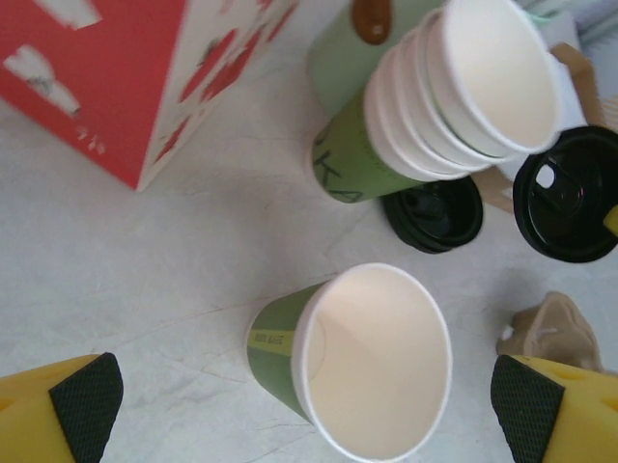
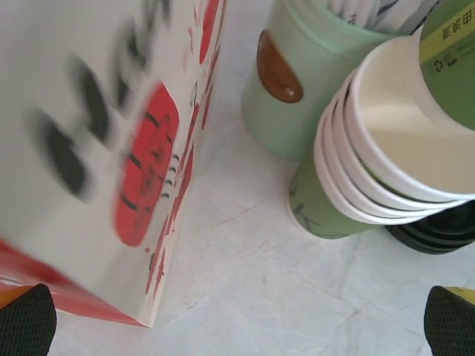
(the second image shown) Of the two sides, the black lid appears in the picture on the right.
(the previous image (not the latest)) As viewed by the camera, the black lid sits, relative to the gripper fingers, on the right.
